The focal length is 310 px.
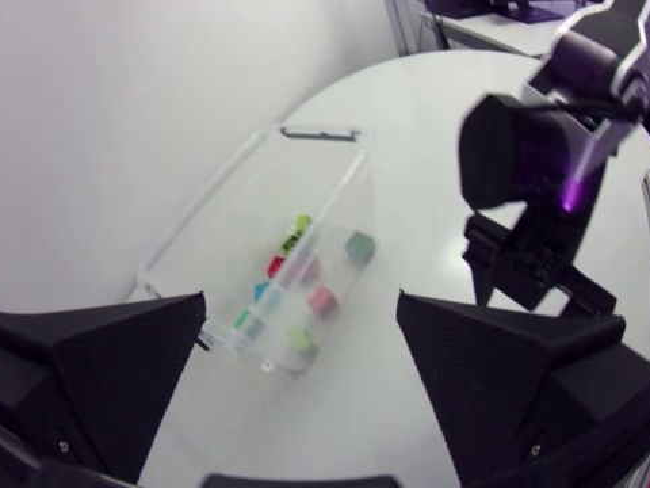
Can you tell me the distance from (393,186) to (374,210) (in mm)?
135

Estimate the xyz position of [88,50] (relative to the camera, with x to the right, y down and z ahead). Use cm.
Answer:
(-41.7, -33.9, 34.2)

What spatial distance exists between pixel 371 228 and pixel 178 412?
393 mm

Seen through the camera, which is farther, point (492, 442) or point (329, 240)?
point (329, 240)

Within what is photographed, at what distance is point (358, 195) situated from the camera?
345mm

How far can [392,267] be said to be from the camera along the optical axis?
424mm

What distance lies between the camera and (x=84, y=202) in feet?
1.443

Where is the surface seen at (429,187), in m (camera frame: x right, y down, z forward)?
(0.177, -0.091, 0.488)

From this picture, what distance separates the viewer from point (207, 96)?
1.958 ft

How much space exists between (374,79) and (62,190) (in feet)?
2.744

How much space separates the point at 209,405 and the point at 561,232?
1.461 feet

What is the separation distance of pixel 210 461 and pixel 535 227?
0.440m

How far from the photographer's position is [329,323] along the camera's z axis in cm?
38.7

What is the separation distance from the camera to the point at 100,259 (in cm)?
49.5

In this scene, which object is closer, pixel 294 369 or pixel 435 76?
pixel 294 369

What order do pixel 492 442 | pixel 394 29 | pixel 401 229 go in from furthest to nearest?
pixel 394 29, pixel 401 229, pixel 492 442

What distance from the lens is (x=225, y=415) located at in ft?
1.163

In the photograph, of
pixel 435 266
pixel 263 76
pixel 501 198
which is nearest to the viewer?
pixel 501 198

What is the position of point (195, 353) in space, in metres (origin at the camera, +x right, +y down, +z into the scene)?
(-0.198, 0.174, 0.429)

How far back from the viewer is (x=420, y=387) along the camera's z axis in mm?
314

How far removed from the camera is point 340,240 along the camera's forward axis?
1.101 ft

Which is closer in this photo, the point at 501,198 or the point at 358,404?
the point at 501,198

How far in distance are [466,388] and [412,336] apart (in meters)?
0.034
